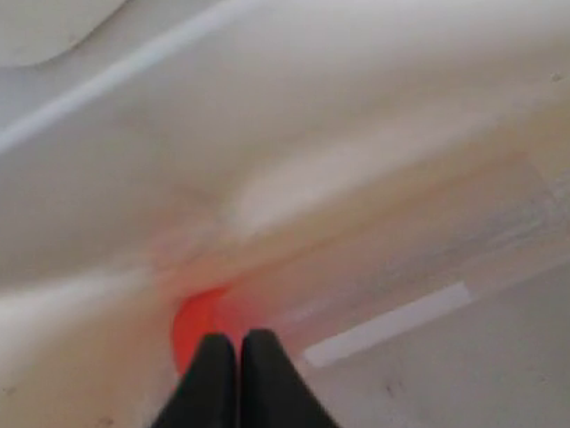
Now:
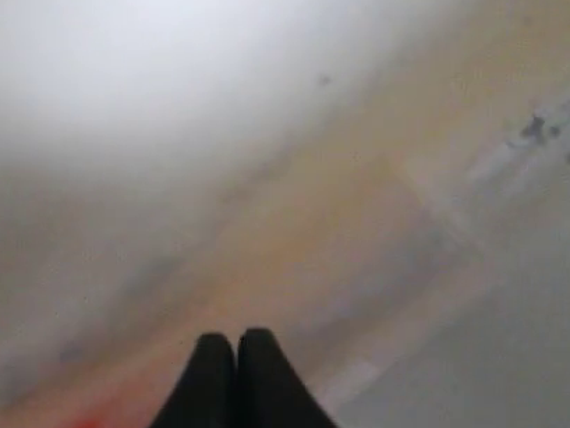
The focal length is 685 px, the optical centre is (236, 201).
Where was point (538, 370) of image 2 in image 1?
out of view
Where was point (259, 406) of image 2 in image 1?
on the gripper
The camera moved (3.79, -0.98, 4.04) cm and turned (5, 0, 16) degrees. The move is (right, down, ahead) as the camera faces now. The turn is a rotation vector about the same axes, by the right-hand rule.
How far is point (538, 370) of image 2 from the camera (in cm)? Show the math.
Same point in image 1: out of view, so can't triangulate
Depth by eye ≈ 13.3 cm
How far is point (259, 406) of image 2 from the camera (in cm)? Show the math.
Same point in image 1: it moves with the camera, so can't triangulate
Depth by eye ≈ 9.1 cm
